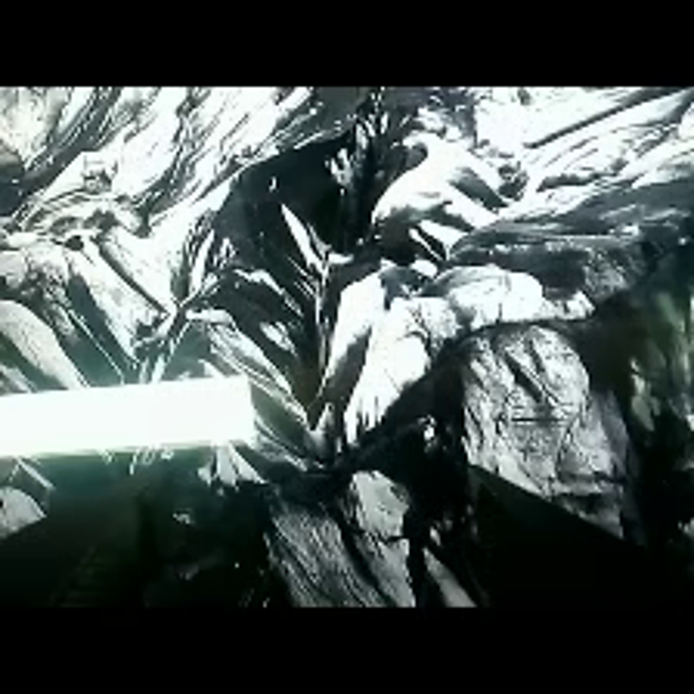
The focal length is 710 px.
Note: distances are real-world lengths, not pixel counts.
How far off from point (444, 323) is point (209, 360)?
109 mm

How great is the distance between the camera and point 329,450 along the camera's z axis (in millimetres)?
334

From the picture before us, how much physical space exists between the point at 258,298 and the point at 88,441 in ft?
0.363

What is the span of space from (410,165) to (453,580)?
191mm

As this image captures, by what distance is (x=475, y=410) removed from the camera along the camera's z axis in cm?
32.2

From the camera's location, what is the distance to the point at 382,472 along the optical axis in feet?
1.092

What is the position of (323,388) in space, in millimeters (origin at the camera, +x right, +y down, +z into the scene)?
(8, 2, 329)

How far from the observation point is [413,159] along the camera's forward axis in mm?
306

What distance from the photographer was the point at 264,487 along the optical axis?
0.342 meters

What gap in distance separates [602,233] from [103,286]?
22.2 centimetres

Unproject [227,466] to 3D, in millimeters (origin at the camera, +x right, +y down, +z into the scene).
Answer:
(-37, 39, 342)

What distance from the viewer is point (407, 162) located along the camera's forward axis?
30.6 cm

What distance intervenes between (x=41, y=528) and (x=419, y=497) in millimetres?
232

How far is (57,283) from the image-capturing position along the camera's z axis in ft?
1.105

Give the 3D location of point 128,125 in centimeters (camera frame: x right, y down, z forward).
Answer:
(-7.9, -11.5, 31.9)

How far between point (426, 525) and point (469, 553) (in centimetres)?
2.4

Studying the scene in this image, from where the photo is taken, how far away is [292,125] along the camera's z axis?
31.0 cm

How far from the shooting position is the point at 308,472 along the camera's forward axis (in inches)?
13.29
